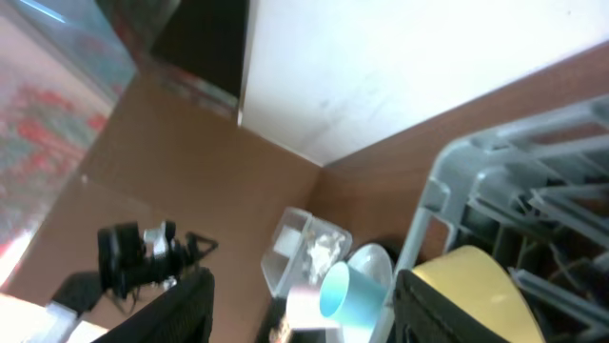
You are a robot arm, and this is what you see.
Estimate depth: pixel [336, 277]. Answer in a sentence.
I'd say 42.0cm.

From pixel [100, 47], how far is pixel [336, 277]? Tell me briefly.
Approximately 104.8cm.

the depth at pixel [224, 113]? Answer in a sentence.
I'd estimate 116.3cm.

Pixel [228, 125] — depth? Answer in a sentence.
Its depth is about 115.3cm.

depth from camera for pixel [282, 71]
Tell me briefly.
Around 67.2cm.

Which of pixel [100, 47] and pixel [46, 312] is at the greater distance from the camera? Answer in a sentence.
That would be pixel [100, 47].

